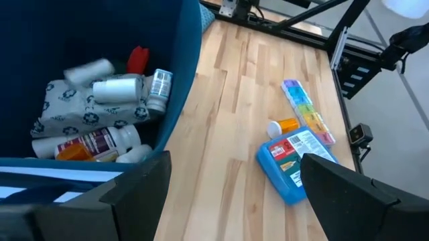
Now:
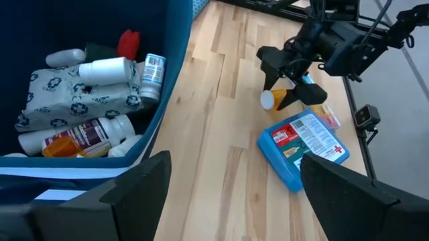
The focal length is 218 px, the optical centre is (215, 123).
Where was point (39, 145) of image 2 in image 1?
[51, 151]
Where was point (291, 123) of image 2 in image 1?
[288, 138]
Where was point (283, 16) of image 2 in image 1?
[283, 37]
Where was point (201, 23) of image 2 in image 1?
[206, 40]
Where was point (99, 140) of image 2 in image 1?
[107, 148]
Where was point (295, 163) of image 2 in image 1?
[292, 176]
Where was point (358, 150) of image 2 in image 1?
[352, 167]
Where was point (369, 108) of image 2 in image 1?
[362, 127]
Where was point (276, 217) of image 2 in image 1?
[272, 228]
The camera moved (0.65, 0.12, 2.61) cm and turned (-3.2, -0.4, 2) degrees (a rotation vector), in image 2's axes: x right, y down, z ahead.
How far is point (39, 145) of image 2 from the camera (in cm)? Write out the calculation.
Same point in image 1: (51, 151)
Lens distortion: small
Corrected for the turn = (51, 151) rotated by (3.2, 0.4, -2) degrees = (55, 144)
Disparity in x = 55 - 39 = 16 px
Pixels from centre = 55 - 215 = -160 px
Depth = (focal length * move right - pixels from centre * move ahead) / disparity = (218 * 0.65 - (-160) * 2.61) / 16 = (141.7 - (-417.6)) / 16 = 559.3 / 16 = 35.0 cm
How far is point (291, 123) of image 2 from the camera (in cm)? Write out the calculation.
Same point in image 1: (288, 138)
Lens distortion: small
Corrected for the turn = (288, 138) rotated by (3.2, 0.4, -2) degrees = (290, 123)
Disparity in x = 290 - 291 = -1 px, too small to triangulate
Depth by eye ~ 47.1 cm
